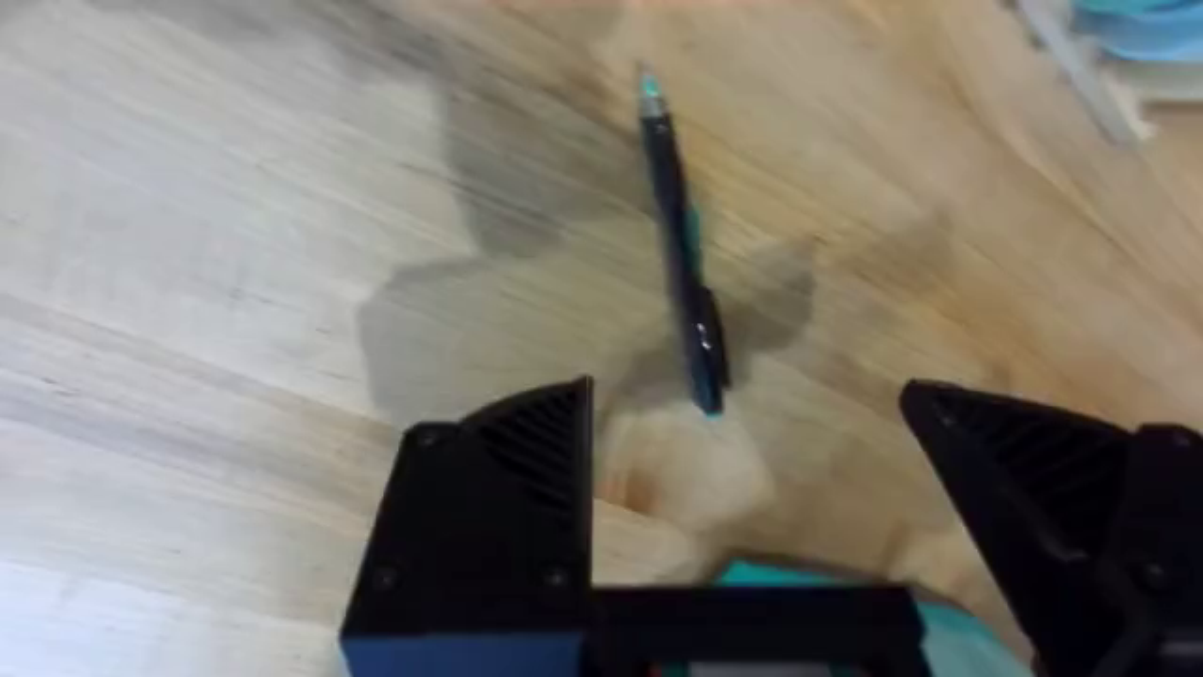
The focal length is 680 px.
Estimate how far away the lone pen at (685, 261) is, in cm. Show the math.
True size ≈ 14.4 cm
Endpoints: (644, 70), (719, 414)
Size in pixels = √((719 − 644)² + (414 − 70)²) = 352 px
Depth = focal length × true size ÷ size in pixels = 680 × 14.4 ÷ 352 = 27.8 cm
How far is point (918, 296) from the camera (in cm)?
32.8
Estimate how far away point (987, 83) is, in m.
0.304
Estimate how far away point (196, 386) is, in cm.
23.6
